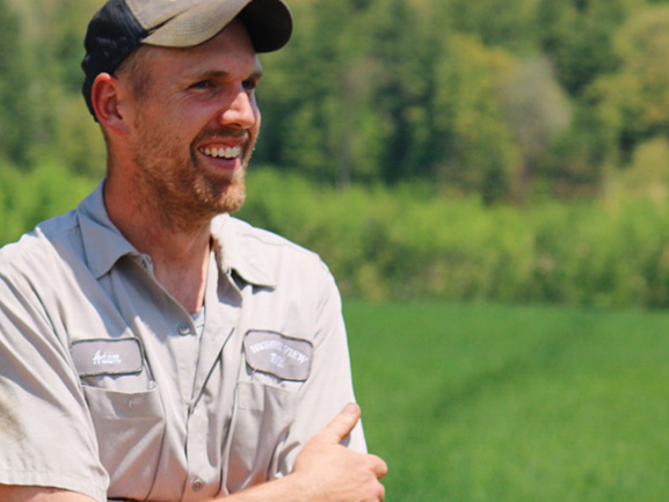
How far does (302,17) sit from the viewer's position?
148 ft

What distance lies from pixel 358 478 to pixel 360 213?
1350 inches

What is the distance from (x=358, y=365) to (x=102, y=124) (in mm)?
14398

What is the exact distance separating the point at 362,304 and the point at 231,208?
25.6 meters

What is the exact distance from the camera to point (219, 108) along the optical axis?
2462mm

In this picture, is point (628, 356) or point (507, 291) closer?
point (628, 356)

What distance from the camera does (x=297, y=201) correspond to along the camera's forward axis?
36610mm

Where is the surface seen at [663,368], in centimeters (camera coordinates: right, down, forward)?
(461, 164, 1803)

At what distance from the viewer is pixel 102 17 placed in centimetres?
243

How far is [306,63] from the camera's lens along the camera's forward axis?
136 feet

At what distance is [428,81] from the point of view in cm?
4289

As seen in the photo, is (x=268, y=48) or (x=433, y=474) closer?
(x=268, y=48)

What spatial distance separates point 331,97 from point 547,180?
7.67 m

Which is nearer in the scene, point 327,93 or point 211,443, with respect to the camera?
point 211,443

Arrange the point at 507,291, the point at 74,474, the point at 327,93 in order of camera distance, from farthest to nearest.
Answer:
the point at 327,93 → the point at 507,291 → the point at 74,474

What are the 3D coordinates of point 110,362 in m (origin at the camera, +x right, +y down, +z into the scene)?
(-0.41, 0.20, 2.33)

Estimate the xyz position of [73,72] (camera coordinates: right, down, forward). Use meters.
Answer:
(-8.11, -5.55, 40.10)

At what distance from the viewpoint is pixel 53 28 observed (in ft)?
135

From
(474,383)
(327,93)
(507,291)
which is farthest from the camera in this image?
(327,93)

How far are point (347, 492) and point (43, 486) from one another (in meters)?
0.56

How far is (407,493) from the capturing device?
8.69 metres

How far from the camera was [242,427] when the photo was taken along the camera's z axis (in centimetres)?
243

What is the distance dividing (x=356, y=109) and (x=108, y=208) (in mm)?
38726
